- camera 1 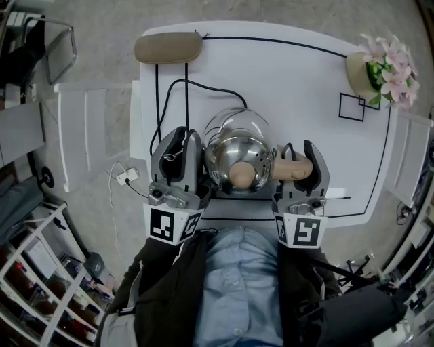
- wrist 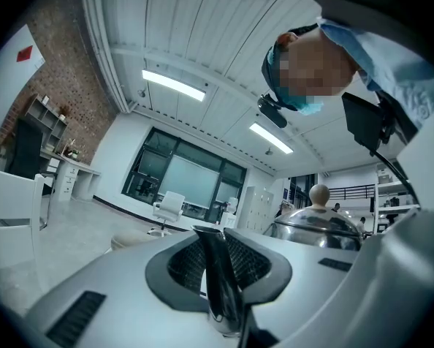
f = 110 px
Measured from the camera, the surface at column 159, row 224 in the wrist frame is 2.54 metres away.
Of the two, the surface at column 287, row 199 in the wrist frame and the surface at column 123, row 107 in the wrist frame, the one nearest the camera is the surface at column 123, row 107 in the wrist frame.
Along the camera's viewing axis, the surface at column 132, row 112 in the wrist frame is 2.53 metres out.
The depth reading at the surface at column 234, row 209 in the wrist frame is 2.97 metres.
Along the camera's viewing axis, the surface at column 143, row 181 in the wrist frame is 2.76 metres out.
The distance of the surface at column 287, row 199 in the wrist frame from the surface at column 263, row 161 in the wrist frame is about 2.13 metres.
